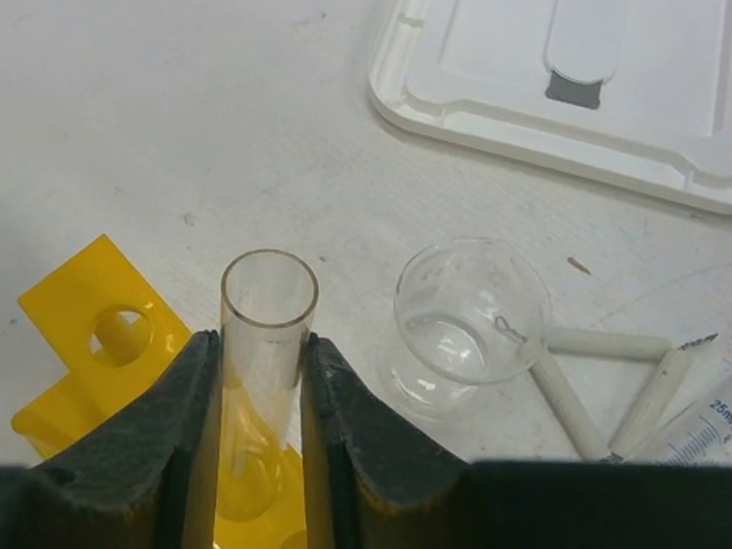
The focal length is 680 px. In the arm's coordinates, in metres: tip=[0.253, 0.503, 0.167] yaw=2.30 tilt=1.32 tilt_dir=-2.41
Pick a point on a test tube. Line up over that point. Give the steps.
Test tube: at (268, 283)
Spot straight below the gripper: (261, 350)
Gap right in the picture ≈ 0.002 m
Gap up in the picture ≈ 0.011 m
Picture right, in the arm's axes = (cos(yaw), sin(yaw)) = (cos(2.30), sin(2.30)) = (-0.666, 0.746)
Picture up, in the arm's axes = (-sin(yaw), cos(yaw)) = (-0.746, -0.666)
Move = gap right × picture right + gap up × picture up = 0.002 × (-0.666, 0.746) + 0.011 × (-0.746, -0.666) = (-0.010, -0.006) m
New position = tip + move = (0.253, 0.503) + (-0.010, -0.006) = (0.243, 0.497) m
Distance to move = √((-0.010)² + (-0.006)²) = 0.012 m
Lined up before the move (within 0.02 m)? 0.012 < 0.02, so yes
